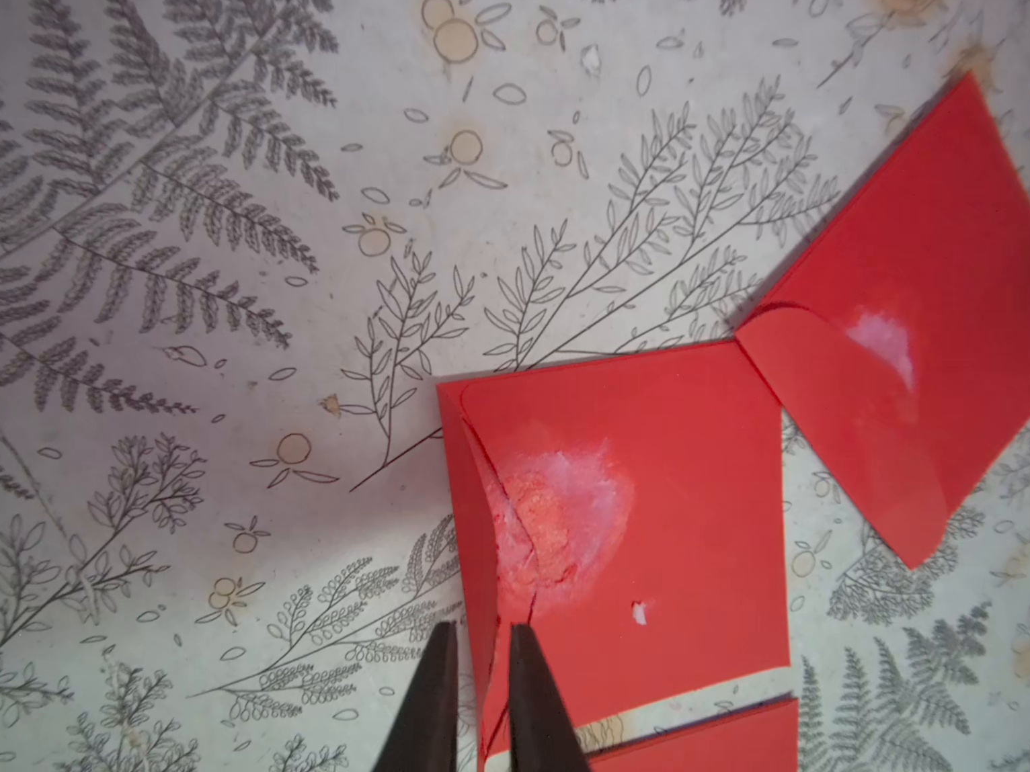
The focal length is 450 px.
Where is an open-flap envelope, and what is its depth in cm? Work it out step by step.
Pixel: (616, 462)
Edge pixels: (604, 361), (642, 704)
Size in pixels = sqrt((642 - 604)^2 + (704 - 361)^2) = 345 px
Physical size ≈ 10.8 cm
Depth = focal length * physical size / size in pixels = 450 * 10.8 / 345 = 14.1 cm
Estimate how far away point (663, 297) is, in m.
0.133
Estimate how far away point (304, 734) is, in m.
0.131
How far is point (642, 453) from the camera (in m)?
0.138
